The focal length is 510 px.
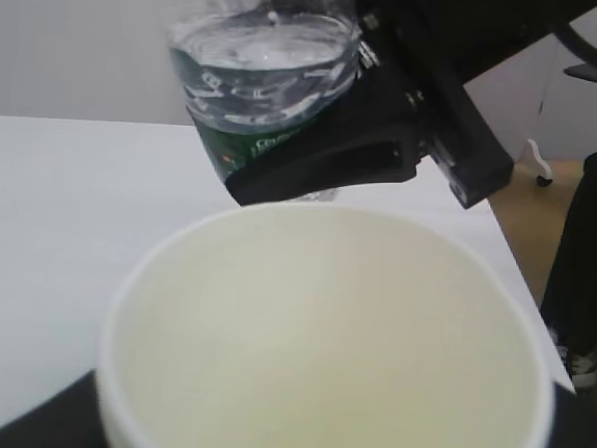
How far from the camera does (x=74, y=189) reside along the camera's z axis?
0.42 metres

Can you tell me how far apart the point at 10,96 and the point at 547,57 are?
6.820 ft

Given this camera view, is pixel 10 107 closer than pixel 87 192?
No

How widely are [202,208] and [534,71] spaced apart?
6.989ft

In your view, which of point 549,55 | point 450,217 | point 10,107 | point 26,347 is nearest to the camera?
point 26,347

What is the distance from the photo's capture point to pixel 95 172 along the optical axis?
0.45m

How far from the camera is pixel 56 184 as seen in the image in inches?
17.01

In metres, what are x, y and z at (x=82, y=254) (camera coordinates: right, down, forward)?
(-0.146, 0.020, 0.350)

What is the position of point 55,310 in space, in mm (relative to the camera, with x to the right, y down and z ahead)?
(-141, 50, 303)

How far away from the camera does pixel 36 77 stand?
2.369 feet

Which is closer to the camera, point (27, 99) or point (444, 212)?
point (444, 212)

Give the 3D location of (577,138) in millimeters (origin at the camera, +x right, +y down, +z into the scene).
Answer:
(1264, -386, 2308)

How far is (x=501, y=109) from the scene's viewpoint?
2205mm

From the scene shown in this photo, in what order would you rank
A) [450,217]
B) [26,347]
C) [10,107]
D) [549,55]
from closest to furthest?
[26,347], [450,217], [10,107], [549,55]

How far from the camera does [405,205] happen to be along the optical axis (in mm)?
414

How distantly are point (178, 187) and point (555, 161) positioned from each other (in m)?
2.34

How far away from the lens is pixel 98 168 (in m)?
0.46

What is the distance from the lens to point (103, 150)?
492 mm

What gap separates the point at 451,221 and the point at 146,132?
32.2 centimetres

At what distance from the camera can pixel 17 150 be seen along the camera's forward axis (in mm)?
488

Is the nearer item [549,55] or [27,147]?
[27,147]

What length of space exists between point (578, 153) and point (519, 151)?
0.885 ft

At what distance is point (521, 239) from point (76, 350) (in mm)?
1785
